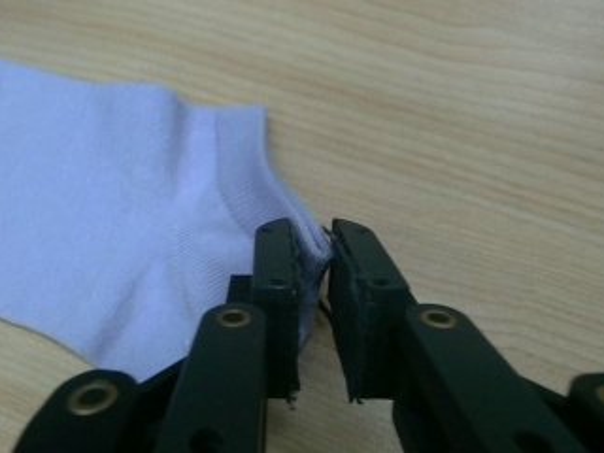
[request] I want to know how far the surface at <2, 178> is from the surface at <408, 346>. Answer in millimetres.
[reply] 129
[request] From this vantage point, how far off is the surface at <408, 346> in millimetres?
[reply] 67
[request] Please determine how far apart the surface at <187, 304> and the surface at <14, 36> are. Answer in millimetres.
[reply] 134
